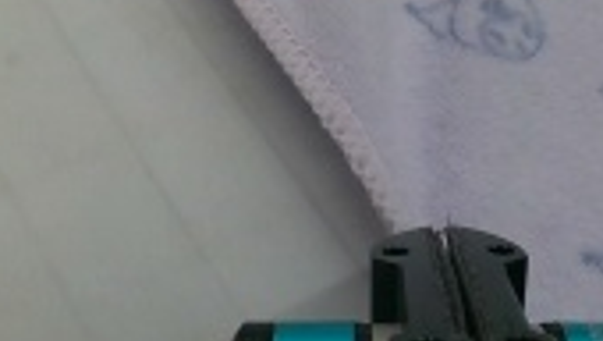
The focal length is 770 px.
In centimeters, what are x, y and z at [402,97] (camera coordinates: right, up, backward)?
(1.7, 1.2, -13.0)

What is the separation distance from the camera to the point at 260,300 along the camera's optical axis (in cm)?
11.4

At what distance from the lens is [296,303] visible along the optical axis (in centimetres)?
11.4

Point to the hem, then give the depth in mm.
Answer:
(299, 30), 136 mm

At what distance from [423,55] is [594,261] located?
48mm

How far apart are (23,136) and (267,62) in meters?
0.042

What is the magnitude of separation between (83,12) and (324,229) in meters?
0.059

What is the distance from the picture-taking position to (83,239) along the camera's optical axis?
11.6 centimetres

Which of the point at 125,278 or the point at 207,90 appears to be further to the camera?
the point at 207,90

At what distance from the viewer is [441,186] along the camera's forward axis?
4.63 inches

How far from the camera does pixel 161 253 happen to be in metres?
0.116

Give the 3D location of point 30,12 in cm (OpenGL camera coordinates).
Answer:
(-4.6, 2.7, -14.0)

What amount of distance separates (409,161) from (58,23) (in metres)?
0.066

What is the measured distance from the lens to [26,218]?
0.382ft

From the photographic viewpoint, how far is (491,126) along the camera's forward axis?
13.1 cm

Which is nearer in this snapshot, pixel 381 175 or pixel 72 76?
pixel 381 175

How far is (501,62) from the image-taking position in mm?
145

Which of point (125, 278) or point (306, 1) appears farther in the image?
point (306, 1)
